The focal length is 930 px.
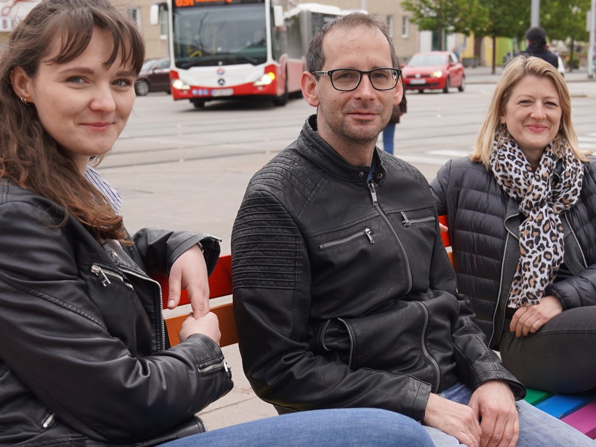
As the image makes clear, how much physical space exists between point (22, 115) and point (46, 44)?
17 centimetres

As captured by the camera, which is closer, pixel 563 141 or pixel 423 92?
pixel 563 141

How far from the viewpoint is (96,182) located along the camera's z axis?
7.62 ft

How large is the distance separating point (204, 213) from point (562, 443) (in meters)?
6.80

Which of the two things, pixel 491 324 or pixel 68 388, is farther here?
pixel 491 324

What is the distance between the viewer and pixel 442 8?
57.5m

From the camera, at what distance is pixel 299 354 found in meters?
2.49

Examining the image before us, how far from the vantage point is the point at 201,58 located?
24.0 m

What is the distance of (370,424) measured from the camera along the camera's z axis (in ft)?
6.64

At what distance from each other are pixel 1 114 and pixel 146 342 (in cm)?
60

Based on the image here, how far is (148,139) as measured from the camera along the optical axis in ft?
58.7

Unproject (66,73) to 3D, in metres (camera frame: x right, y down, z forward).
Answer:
(-0.50, -0.33, 2.07)

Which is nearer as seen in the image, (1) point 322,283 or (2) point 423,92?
(1) point 322,283

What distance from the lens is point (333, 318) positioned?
2.59 meters

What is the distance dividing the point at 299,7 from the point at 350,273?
28.4 m

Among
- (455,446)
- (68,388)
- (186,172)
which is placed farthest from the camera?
(186,172)

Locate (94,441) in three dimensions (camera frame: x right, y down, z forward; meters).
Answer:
(-0.42, 0.45, 1.95)

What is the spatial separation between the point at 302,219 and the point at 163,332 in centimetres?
53

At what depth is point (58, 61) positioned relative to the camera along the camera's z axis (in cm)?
205

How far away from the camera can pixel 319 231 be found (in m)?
2.56

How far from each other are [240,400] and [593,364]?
6.08 feet

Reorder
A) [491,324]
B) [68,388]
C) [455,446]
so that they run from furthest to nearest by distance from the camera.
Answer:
[491,324]
[455,446]
[68,388]

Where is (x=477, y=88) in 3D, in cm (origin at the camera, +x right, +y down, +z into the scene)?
(787, -595, 4037)
